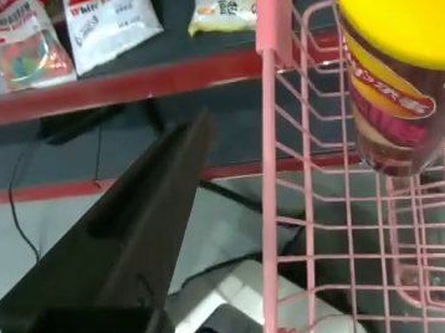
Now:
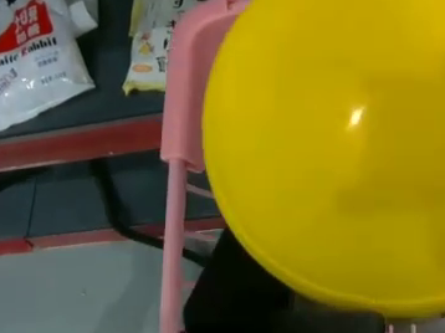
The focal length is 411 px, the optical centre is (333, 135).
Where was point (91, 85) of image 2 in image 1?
[160, 28]
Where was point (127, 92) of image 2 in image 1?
[192, 34]
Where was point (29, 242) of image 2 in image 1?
[97, 185]
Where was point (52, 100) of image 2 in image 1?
[129, 42]
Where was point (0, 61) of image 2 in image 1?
[83, 9]
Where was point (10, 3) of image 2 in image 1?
out of view
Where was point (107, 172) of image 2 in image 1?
[162, 122]
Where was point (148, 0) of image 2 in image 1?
out of view
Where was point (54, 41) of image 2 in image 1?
out of view
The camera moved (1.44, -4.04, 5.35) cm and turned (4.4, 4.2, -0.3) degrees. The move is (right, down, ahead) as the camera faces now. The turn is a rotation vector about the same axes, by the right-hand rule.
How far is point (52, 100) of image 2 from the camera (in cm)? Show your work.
Match in image 1: (129, 42)
Lens distortion: small
Corrected for the turn = (129, 42) rotated by (-4.4, -4.2, 0.3) degrees = (94, 70)
Disparity in x = 94 - 52 = 42 px
Pixels from centre = 94 - 333 = -239 px
Depth = (focal length * move right - pixels from centre * move ahead) / disparity = (411 * 1.44 - (-239) * 5.35) / 42 = (591.84 - (-1278.65)) / 42 = 1870.49 / 42 = 44.5 cm
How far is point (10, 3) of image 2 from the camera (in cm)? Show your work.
Match in image 1: out of view, so can't triangulate
Depth ~ 45.6 cm
